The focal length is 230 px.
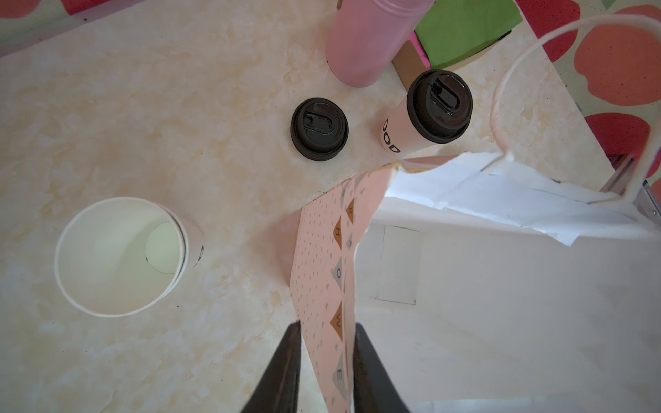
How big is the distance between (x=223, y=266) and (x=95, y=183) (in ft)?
0.609

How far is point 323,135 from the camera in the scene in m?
0.340

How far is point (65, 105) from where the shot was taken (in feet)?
0.965

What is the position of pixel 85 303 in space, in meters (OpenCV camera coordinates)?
(-0.187, 0.074, 0.181)

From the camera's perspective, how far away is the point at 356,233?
0.100 metres

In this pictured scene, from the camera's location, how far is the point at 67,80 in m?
0.298

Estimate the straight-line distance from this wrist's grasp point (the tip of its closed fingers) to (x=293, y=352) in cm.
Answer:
2.2

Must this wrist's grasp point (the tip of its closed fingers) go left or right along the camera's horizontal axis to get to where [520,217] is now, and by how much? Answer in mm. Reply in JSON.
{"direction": "right", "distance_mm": 125}

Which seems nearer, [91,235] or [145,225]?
[91,235]

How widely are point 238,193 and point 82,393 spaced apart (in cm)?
27.7

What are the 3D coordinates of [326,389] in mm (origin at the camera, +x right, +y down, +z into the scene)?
(0, 73, 97)

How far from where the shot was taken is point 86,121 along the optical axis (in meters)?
0.298

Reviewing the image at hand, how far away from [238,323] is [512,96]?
64.0 cm

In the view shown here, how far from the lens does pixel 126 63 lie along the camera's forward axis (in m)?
0.316

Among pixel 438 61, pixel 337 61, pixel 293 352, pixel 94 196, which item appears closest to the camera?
pixel 293 352

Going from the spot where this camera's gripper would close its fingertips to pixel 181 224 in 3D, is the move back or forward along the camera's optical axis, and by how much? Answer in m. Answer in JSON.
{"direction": "forward", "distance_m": 0.116}

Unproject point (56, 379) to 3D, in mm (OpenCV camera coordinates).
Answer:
(-307, 190, 264)

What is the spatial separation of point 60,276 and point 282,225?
217mm

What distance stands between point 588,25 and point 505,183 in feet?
2.250

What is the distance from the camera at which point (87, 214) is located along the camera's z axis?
18.7 centimetres

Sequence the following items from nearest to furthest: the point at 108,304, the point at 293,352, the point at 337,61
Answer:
the point at 293,352 < the point at 108,304 < the point at 337,61

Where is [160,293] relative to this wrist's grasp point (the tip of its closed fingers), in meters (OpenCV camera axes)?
(-0.142, 0.023, 0.104)

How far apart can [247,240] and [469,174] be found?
0.287 meters

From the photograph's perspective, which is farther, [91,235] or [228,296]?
[228,296]

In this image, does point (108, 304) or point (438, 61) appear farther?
point (438, 61)

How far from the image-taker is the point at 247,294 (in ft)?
1.051

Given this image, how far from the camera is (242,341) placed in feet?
1.027
